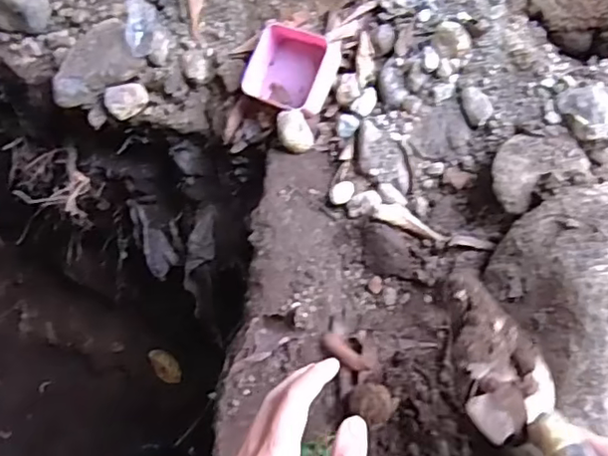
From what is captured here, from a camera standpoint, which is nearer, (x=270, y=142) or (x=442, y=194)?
(x=442, y=194)

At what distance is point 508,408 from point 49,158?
0.938 metres

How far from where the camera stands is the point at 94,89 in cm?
96.0

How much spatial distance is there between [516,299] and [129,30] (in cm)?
71.1

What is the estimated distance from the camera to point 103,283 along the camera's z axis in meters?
1.369

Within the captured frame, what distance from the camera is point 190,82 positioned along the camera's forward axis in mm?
937

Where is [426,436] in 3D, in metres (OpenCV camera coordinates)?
(0.135, 0.221, 0.677)

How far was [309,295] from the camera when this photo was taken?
28.82 inches

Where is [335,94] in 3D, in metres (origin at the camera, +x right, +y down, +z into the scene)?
(0.048, -0.195, 0.844)

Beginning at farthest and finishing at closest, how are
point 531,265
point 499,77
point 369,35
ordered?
point 369,35, point 499,77, point 531,265

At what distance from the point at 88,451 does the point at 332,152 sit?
112.8cm

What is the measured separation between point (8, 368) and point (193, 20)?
115.3 cm

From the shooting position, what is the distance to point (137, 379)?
5.180ft

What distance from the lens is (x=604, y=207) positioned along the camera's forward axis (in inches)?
23.13

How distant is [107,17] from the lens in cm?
98.1

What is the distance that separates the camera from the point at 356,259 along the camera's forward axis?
30.83 inches

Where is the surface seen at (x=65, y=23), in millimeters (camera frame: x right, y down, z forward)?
(-410, -358, 1026)

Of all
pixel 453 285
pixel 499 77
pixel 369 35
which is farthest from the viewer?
pixel 369 35

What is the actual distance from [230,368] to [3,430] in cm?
116.3

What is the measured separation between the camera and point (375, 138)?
79.6 cm

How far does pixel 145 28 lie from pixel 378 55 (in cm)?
38.4

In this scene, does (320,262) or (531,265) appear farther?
(320,262)
